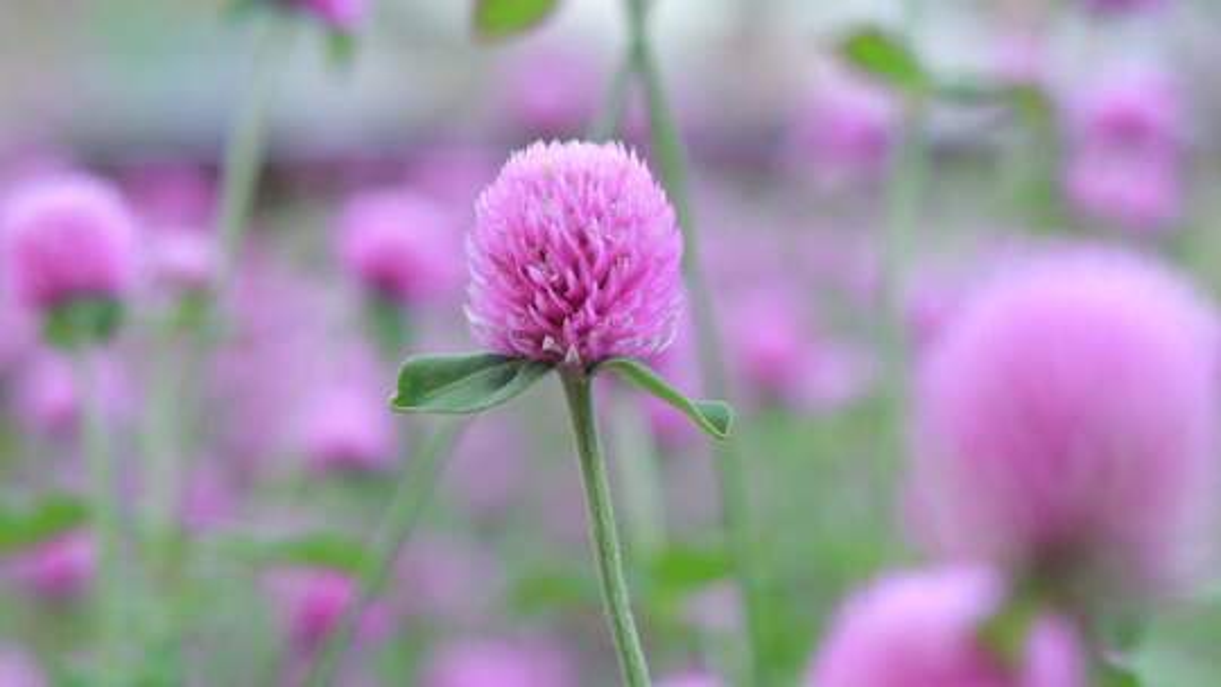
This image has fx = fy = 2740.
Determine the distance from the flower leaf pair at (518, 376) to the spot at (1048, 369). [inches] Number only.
1.9
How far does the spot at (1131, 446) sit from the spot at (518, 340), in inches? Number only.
2.3
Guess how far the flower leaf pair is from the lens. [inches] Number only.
9.9
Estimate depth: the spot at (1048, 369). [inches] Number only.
9.1
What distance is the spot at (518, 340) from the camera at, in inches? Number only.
9.9
